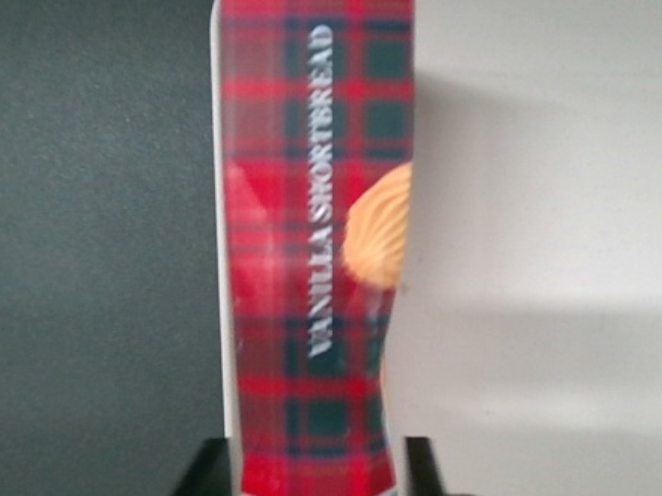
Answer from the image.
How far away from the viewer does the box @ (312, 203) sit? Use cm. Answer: ~11.0 centimetres
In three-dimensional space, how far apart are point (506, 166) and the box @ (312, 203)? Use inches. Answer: ~5.4 inches
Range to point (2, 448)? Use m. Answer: ~0.230 metres
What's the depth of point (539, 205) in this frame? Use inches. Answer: ~8.8 inches
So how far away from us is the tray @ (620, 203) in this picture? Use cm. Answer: ~22.4 centimetres
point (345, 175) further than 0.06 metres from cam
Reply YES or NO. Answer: YES
